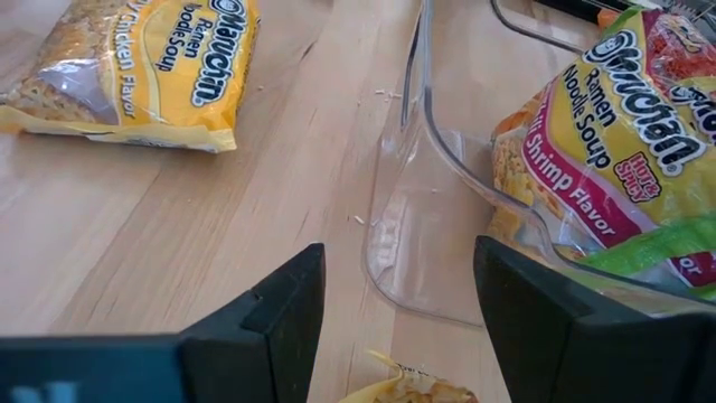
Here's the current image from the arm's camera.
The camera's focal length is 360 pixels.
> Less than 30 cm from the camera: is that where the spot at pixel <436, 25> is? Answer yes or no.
no
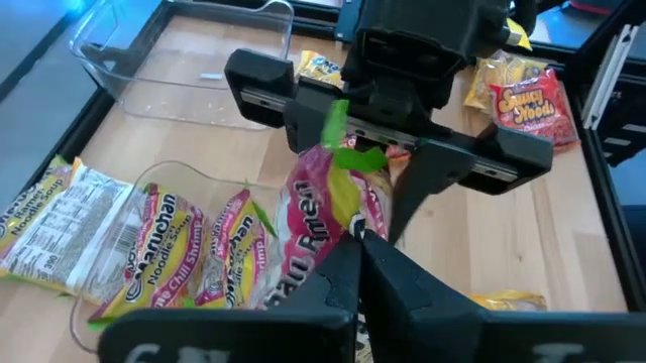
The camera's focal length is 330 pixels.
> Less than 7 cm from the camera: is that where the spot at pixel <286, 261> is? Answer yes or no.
no
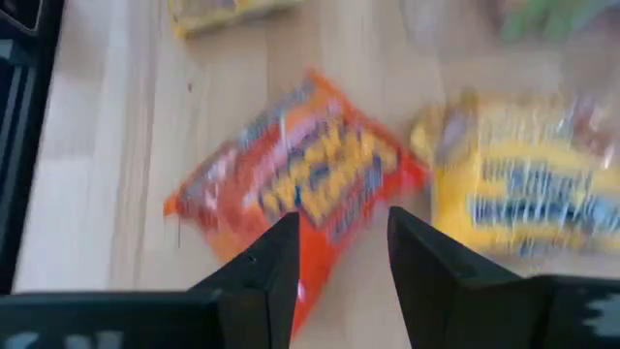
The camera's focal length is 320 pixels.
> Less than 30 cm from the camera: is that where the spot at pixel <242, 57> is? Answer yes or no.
yes
